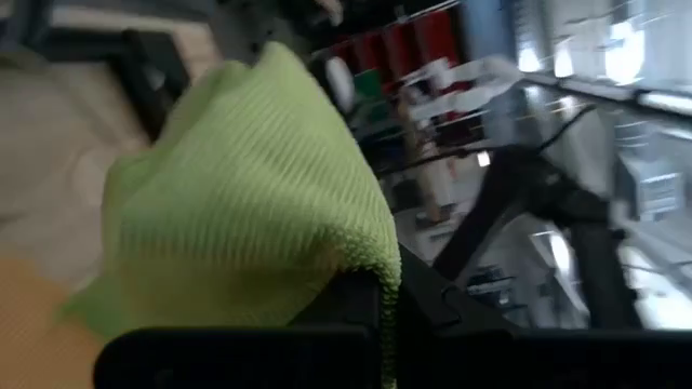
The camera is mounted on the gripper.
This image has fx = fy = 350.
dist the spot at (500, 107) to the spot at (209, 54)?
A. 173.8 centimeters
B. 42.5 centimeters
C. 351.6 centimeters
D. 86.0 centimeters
C

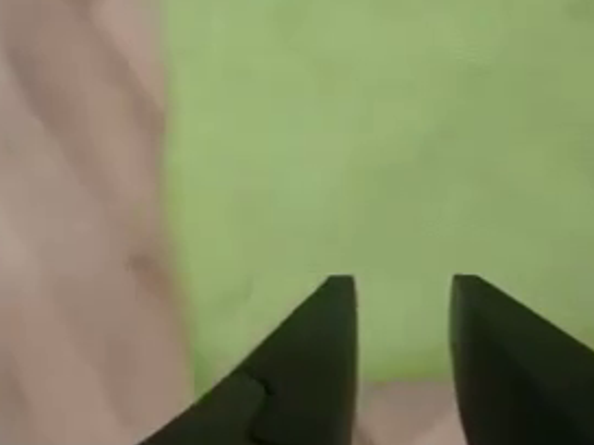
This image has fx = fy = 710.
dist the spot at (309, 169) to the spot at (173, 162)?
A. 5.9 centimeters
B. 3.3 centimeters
A

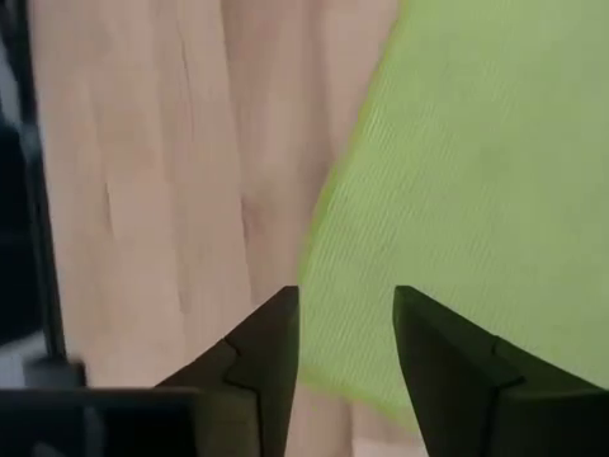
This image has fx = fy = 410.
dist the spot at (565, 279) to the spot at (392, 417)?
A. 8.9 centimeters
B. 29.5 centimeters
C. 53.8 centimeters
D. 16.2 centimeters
A

